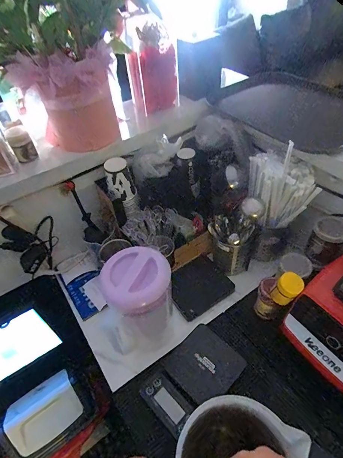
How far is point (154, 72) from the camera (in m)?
0.666
